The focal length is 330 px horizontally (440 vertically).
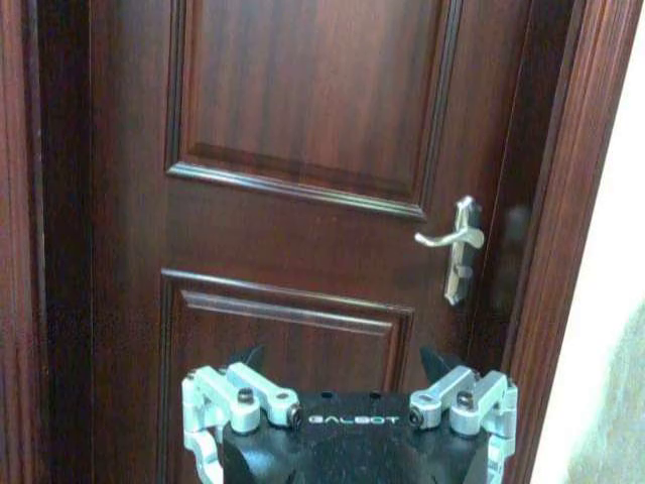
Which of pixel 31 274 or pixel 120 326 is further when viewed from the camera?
pixel 120 326

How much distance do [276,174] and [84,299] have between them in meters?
0.372

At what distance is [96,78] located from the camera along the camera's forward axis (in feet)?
1.735

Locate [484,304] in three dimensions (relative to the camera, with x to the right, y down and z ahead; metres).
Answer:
(0.288, 0.079, 0.605)

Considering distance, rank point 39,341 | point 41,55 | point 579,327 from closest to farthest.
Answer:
point 41,55 < point 39,341 < point 579,327

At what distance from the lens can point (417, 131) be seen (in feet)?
1.876

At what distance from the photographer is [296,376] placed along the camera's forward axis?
64.0cm

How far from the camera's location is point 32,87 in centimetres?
45.0

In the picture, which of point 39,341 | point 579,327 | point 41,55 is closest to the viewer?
point 41,55

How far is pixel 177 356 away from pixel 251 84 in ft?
1.299

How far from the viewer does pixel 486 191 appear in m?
0.595

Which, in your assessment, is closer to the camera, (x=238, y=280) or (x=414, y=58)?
(x=414, y=58)

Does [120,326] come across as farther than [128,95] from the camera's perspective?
Yes

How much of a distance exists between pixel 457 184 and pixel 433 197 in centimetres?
4.5

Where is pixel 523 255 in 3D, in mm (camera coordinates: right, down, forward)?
(311, 11, 523)

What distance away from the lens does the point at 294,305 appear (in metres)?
0.614

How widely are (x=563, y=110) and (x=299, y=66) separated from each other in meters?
0.399

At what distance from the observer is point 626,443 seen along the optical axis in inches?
23.32

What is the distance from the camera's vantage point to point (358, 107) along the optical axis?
1.837 feet

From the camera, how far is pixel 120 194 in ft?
1.848

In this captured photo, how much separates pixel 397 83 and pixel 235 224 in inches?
13.08

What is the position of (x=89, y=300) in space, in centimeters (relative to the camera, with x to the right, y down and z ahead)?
(-42.2, 7.2, 58.2)

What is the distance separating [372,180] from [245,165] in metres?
0.221
